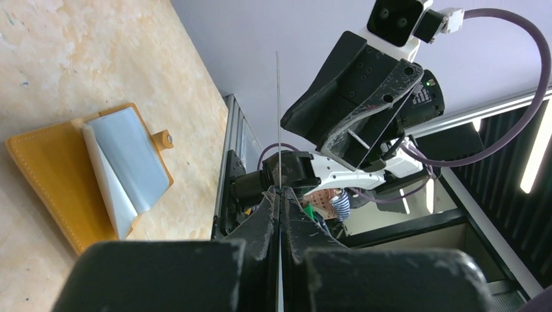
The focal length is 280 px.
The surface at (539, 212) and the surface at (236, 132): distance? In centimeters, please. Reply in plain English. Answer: The 3D distance between the surface at (539, 212) and the surface at (236, 132) comes to 336.2 centimeters.
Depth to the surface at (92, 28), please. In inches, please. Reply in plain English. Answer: The surface at (92, 28) has a depth from the camera of 11.3 inches.
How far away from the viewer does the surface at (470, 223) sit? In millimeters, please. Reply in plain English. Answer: From the viewpoint of this photo, the surface at (470, 223) is 3694 millimeters away.
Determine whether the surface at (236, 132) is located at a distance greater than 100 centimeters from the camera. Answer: No
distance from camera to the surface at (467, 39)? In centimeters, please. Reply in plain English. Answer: The camera sees the surface at (467, 39) at a depth of 68.5 centimeters.
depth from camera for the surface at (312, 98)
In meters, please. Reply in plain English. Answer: The surface at (312, 98) is at a depth of 0.212 meters.
